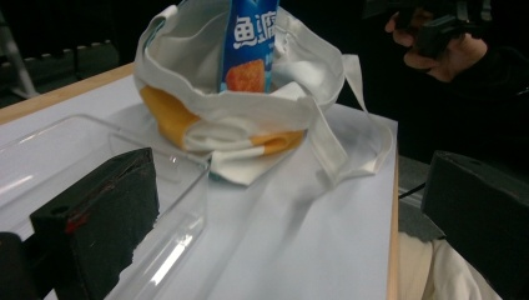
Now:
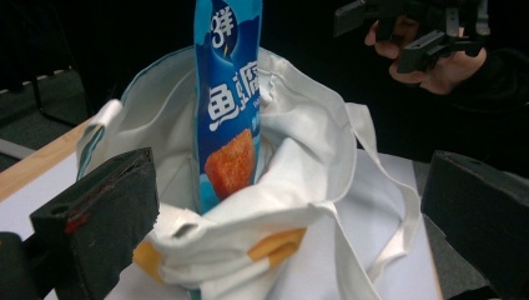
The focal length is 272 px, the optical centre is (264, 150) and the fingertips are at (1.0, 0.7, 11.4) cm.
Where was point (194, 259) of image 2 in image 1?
[210, 132]
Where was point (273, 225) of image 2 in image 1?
[270, 123]
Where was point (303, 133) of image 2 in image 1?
[306, 77]
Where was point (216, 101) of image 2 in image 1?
[241, 28]
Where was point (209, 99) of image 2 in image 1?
[236, 24]
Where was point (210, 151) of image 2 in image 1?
[232, 64]
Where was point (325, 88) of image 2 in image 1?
[328, 44]
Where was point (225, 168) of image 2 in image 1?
[240, 84]
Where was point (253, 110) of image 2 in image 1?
[268, 49]
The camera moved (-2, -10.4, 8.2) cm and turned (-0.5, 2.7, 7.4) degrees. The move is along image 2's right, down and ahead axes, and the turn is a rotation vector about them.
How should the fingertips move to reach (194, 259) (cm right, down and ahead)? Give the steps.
Same point in image 1: (210, 132)
Lens distortion: small
Without the rotation = (210, 132) rotated by (0.5, -2.7, -7.4) degrees = (194, 137)
Parallax in y = 137 - 259 = -122 px
Pixels from centre = 137 - 150 = -13 px
Depth = (focal length * move down - pixels from centre * move ahead) / parallax = (272 * (-10.4) - (-13) * 8.2) / (-122) = (-2828.8 - (-106.6)) / (-122) = -2722.2 / (-122) = 22.3 cm
Right of the camera = (x - centre x) * depth / focal length = (194 - 264) * 22.3 / 272 = -5.7 cm
Down from the camera = (y - centre y) * depth / focal length = (259 - 150) * 22.3 / 272 = 8.9 cm
Offset = (right, down, depth) - fingertips = (-5.7, 8.9, 22.3) - (1.0, 0.7, 11.4) = (-6.7, 8.2, 10.9) cm
Is that point where the fingertips would close? no
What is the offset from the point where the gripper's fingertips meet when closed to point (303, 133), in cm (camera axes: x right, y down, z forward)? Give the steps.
Same point in image 1: (306, 77)
Lens distortion: small
Without the rotation = (306, 77) rotated by (0.5, -2.7, -7.4) degrees = (283, 71)
Parallax in y = 71 - 133 = -62 px
Pixels from centre = 71 - 150 = -79 px
Depth = (focal length * move down - pixels from centre * move ahead) / parallax = (272 * (-10.4) - (-79) * 8.2) / (-62) = (-2828.8 - (-647.8)) / (-62) = -2181 / (-62) = 35.2 cm
Right of the camera = (x - centre x) * depth / focal length = (303 - 264) * 35.2 / 272 = 5.0 cm
Down from the camera = (y - centre y) * depth / focal length = (133 - 150) * 35.2 / 272 = -2.2 cm
Offset = (right, down, depth) - fingertips = (5.0, -2.2, 35.2) - (1.0, 0.7, 11.4) = (4.0, -2.9, 23.8) cm
Is that point where the fingertips would close? no
